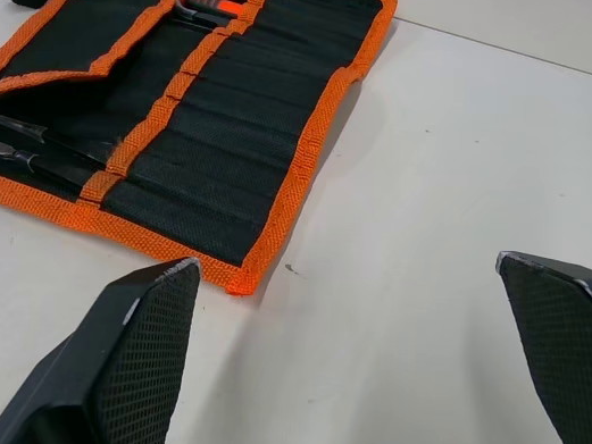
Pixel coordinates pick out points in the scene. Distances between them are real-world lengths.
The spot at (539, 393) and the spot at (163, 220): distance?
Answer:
13 centimetres.
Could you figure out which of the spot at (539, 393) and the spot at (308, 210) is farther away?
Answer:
The spot at (308, 210).
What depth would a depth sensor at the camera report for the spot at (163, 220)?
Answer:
16 centimetres.
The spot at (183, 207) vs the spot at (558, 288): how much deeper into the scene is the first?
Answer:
9 centimetres.
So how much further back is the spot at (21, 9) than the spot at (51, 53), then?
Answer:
4 centimetres.
